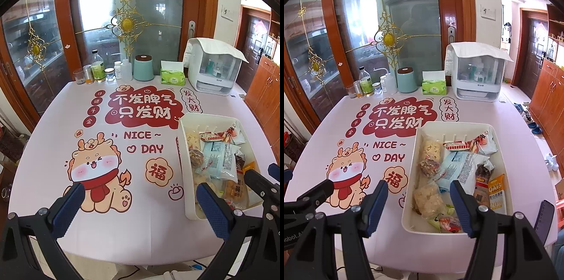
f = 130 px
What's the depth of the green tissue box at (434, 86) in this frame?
65.6 centimeters

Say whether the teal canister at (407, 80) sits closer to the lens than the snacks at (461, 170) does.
no

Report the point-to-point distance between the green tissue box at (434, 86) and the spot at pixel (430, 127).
34.0 centimeters

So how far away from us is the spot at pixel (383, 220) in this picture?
29.2 centimeters

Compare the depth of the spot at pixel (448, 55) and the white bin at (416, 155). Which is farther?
the spot at pixel (448, 55)

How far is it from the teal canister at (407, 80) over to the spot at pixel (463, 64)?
31.4 centimeters

